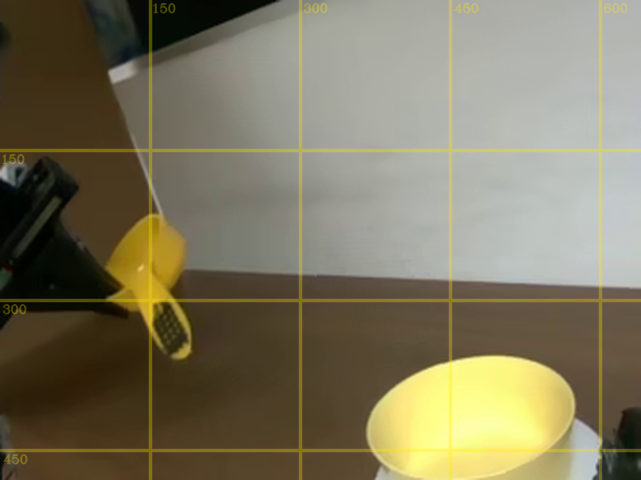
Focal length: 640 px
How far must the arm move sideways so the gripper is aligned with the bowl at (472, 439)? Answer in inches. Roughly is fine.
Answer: 4 in right
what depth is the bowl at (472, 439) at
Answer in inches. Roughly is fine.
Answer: 16 in
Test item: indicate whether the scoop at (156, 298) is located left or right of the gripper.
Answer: Left
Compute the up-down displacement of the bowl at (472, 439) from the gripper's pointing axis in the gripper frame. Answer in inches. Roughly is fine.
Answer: 9 in down
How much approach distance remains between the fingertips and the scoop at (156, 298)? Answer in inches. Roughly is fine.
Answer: 9 in
